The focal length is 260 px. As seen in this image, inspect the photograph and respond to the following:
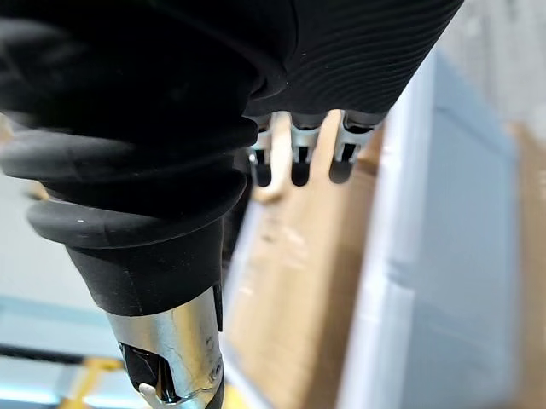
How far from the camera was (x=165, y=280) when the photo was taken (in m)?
0.08

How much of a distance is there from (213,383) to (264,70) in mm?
116

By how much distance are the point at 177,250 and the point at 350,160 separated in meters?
0.12

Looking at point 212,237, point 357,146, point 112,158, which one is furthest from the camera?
point 357,146

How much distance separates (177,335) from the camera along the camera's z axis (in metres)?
0.09

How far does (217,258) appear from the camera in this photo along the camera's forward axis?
0.280ft

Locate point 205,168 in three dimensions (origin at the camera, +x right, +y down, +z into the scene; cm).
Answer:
(-1.5, -1.1, 6.3)

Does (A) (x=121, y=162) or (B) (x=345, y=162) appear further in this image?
(B) (x=345, y=162)

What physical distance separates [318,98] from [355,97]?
13mm

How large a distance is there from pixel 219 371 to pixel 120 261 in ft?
0.24

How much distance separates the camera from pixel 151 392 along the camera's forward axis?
0.10 meters

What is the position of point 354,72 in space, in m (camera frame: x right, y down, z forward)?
(0.026, -0.042, 0.077)

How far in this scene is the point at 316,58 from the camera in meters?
0.07

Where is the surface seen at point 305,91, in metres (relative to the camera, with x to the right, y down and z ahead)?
(0.013, -0.041, 0.085)

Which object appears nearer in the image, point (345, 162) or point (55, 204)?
point (55, 204)

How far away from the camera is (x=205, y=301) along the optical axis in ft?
0.30

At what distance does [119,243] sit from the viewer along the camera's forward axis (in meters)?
0.06

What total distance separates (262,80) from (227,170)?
0.03m

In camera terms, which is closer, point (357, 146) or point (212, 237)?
point (212, 237)

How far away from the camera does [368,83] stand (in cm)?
8.1

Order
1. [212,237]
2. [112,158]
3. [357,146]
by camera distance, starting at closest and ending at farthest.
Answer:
[112,158] → [212,237] → [357,146]

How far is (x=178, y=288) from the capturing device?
0.263 feet

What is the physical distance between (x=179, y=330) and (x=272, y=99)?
85mm
